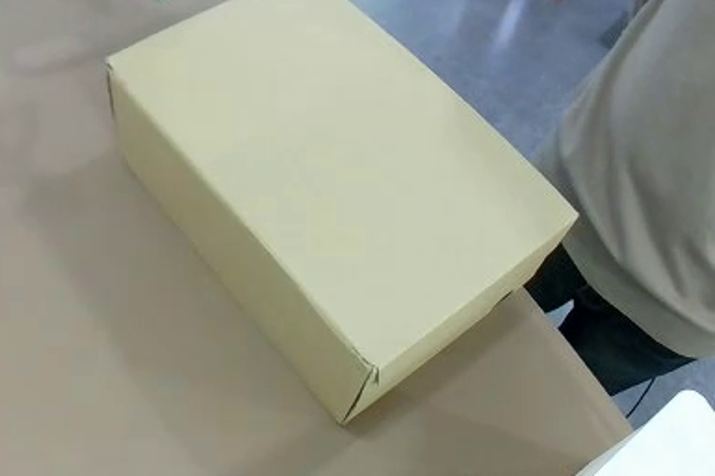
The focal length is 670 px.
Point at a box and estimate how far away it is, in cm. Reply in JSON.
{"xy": [357, 205], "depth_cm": 45.9}
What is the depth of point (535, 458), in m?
0.52
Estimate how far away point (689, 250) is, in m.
0.56
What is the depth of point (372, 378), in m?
0.42
